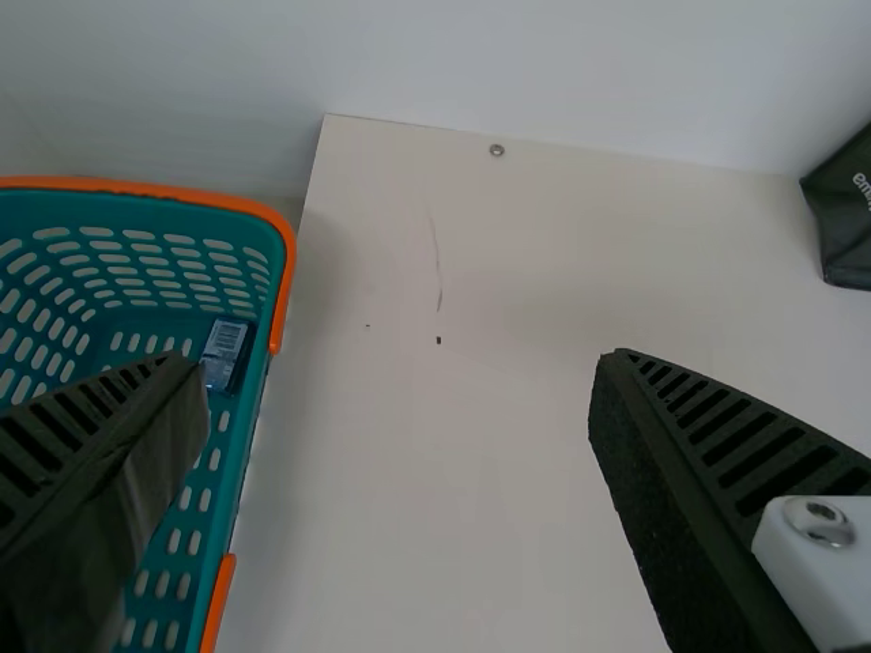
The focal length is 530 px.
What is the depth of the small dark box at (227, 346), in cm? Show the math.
True size ≈ 7.6 cm
Edges: (214, 390), (236, 318)
Apparent size = √((236 − 214)² + (390 − 318)²) = 75 px
Distance = focal length × true size ÷ apparent size = 530 × 7.6 ÷ 75 = 53.7 cm
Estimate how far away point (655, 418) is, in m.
0.091
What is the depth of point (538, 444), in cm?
39.8
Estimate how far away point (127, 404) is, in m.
0.092
